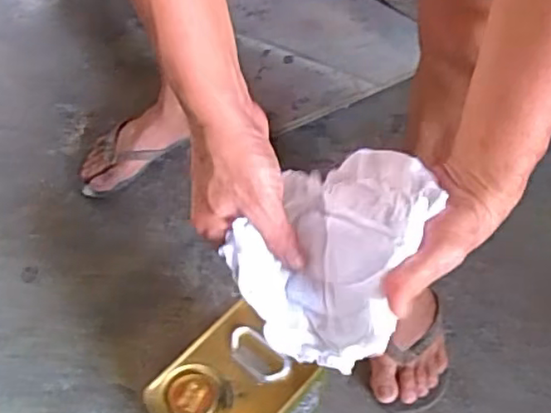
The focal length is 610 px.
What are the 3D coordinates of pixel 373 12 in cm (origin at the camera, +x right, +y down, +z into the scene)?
(20.1, -39.9, 127.1)

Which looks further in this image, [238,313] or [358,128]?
[358,128]

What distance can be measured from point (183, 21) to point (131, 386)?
58.4 centimetres

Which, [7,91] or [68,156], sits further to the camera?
[7,91]

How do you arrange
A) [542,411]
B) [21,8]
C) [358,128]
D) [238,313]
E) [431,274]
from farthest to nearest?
1. [21,8]
2. [358,128]
3. [542,411]
4. [238,313]
5. [431,274]

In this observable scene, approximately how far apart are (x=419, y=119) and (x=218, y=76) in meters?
0.316

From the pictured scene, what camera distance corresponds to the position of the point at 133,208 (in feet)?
3.303

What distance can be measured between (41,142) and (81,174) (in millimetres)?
139

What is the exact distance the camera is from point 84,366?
33.52 inches

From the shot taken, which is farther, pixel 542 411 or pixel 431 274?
pixel 542 411

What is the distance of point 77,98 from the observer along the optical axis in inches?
46.51

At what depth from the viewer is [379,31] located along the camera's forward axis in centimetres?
122.6

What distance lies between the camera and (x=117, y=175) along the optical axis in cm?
101.4

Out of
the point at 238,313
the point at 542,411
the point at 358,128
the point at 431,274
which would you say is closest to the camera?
the point at 431,274

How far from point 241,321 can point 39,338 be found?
1.401 ft

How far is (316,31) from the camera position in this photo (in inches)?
48.96

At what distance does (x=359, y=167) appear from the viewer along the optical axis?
499mm

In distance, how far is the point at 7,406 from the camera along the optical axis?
830mm

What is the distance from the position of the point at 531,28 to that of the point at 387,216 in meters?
0.155

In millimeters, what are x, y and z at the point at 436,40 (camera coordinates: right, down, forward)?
(147, -153, 572)

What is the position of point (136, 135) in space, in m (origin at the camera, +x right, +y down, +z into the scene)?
(-0.234, -0.119, 1.021)

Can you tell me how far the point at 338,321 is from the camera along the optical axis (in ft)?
1.400

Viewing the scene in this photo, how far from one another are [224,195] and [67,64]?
94.3cm
